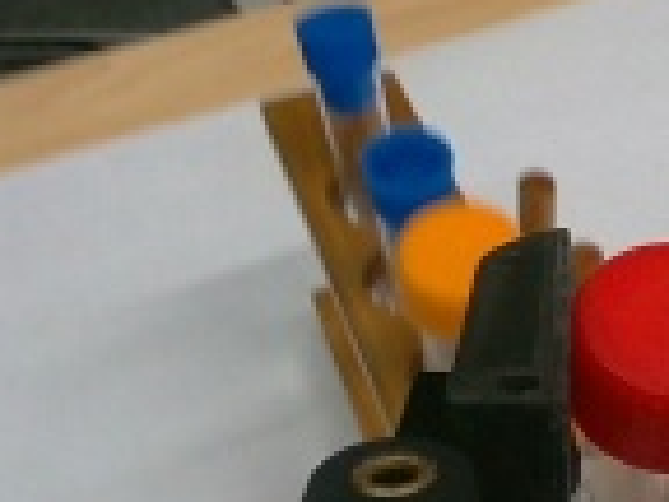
Camera-to-red-capped tube @ [662, 425] range?
(a) 8.2 cm
(b) 13.2 cm
-> (a) 8.2 cm
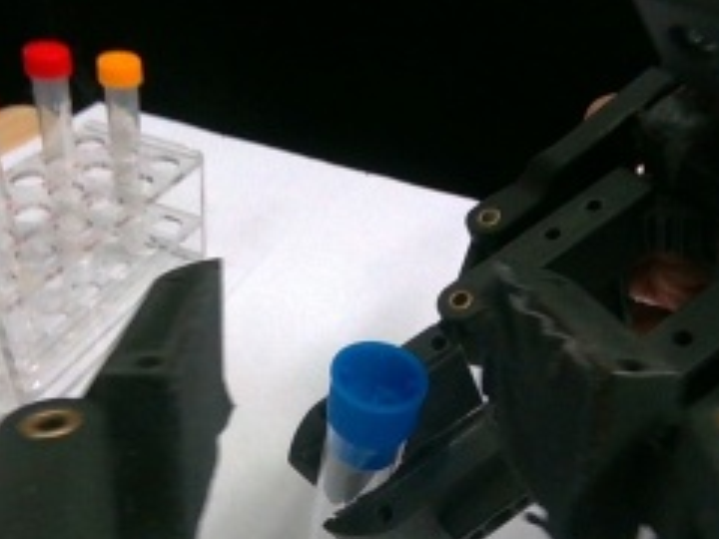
Camera-to-surface at [307, 244] range?
(a) 41.9 cm
(b) 81.4 cm
-> (a) 41.9 cm
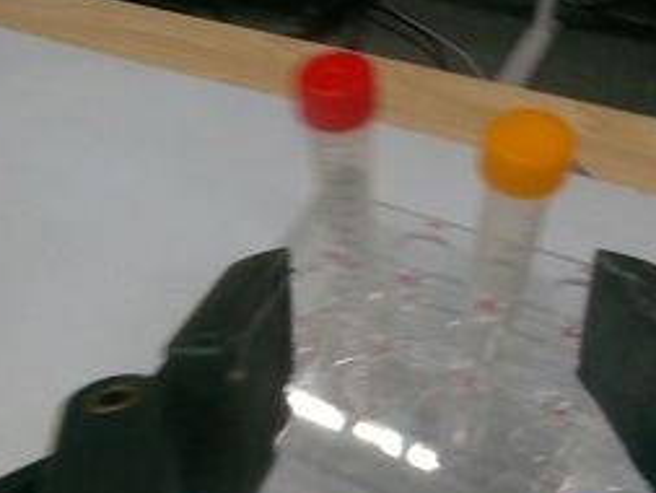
Camera-to-surface at [19, 419] range?
(a) 11.9 cm
(b) 22.5 cm
(c) 42.4 cm
-> (b) 22.5 cm
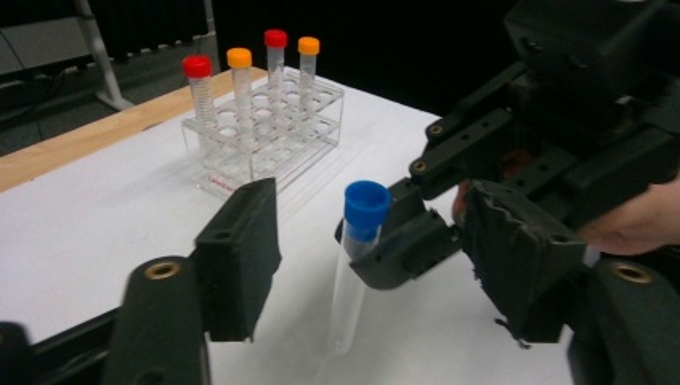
Camera-to-tube @ [350, 275] range?
(a) 31.9 cm
(b) 3.2 cm
(c) 6.9 cm
(d) 14.8 cm
-> (d) 14.8 cm
